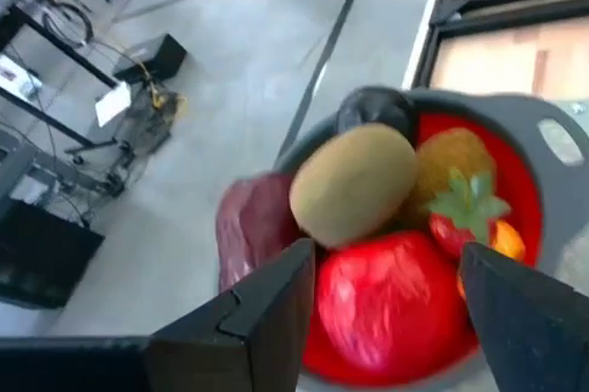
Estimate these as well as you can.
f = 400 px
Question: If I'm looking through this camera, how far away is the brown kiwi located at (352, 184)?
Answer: 197 mm, roughly.

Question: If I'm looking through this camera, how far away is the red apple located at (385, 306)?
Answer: 181 mm, roughly.

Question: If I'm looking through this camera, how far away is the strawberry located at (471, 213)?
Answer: 184 mm, roughly.

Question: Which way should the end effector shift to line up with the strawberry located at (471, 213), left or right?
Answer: It's right for the strawberry located at (471, 213).

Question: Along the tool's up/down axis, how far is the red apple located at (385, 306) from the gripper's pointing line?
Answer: About 58 mm down.

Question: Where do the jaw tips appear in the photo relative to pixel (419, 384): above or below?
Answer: The jaw tips appear above pixel (419, 384) in the photo.

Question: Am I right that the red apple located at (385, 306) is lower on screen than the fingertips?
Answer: Yes.

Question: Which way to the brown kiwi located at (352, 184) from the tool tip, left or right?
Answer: From what I can see, left.

